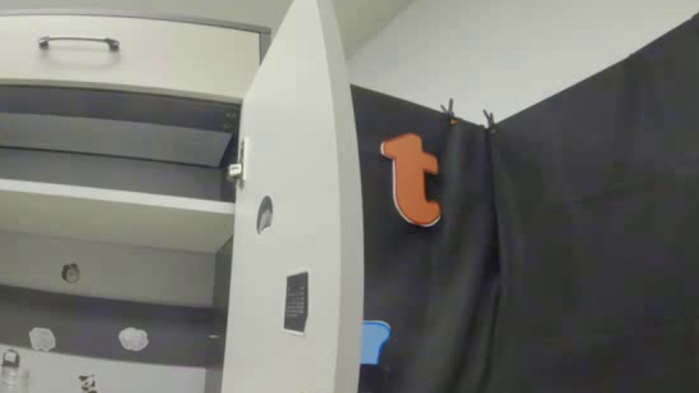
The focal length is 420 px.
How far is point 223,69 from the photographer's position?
0.49 meters

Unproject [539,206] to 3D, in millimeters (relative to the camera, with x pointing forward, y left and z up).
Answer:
(950, -486, -16)

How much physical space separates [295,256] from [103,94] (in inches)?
13.75

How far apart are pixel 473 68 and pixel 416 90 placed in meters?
0.28

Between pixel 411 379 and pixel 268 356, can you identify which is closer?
pixel 268 356

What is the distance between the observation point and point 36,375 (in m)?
0.45

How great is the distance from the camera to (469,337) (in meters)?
0.91

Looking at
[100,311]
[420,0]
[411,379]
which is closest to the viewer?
[100,311]

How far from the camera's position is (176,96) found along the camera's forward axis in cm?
45.3

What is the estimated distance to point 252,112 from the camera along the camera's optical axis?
439 mm

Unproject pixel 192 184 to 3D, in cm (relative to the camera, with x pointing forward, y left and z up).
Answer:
(66.3, 26.7, 2.5)

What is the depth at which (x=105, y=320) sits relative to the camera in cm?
54.6

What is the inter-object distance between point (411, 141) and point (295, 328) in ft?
2.76

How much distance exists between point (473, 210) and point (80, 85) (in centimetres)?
91.6

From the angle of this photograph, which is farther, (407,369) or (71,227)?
(407,369)

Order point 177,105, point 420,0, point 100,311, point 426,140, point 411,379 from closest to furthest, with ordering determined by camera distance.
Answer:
point 177,105, point 100,311, point 411,379, point 426,140, point 420,0

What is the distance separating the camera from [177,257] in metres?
0.64

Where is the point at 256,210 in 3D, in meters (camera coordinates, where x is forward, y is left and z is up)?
(0.375, 0.087, -0.015)

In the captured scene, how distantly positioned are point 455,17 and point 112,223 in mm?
1433

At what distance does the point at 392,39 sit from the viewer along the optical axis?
1693 millimetres

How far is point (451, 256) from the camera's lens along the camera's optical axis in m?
0.96

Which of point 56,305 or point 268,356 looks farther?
point 56,305

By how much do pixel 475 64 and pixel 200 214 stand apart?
118.5 centimetres
